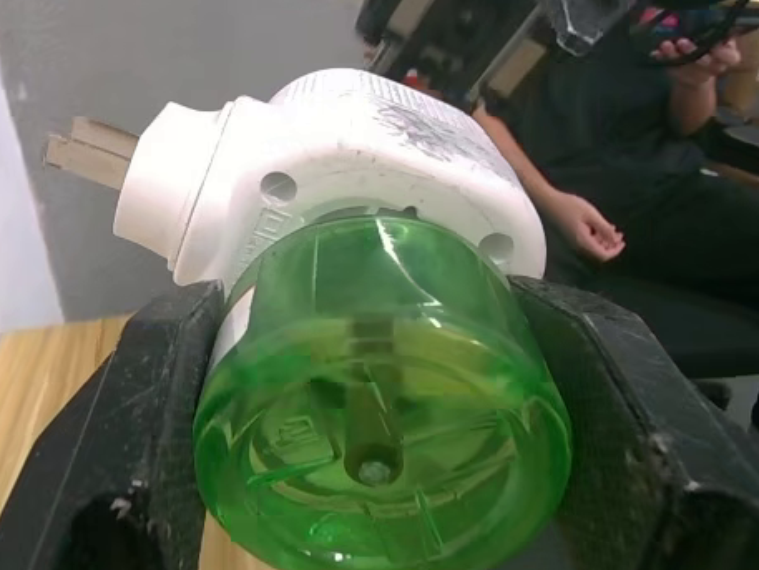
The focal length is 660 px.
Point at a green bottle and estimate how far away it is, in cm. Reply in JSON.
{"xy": [382, 427], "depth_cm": 7.1}
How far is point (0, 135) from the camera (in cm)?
64.3
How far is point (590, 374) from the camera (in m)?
0.071
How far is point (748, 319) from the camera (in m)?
0.886
